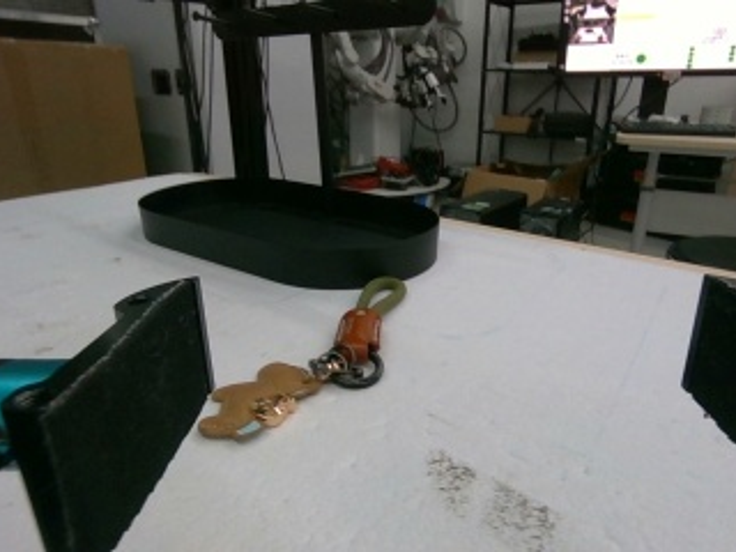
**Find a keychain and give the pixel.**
302,380

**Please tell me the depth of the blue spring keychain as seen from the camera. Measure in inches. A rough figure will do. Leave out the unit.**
Not in this picture

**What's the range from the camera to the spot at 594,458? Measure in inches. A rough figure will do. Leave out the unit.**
7

